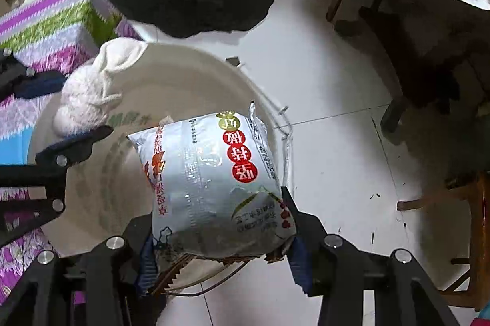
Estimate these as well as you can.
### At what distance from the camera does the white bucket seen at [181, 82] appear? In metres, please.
Looks like 0.292 metres.

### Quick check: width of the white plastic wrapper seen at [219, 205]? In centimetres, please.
Around 4.6 centimetres, I'd say.

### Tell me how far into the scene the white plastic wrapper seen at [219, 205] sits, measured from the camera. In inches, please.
About 3.1 inches from the camera.

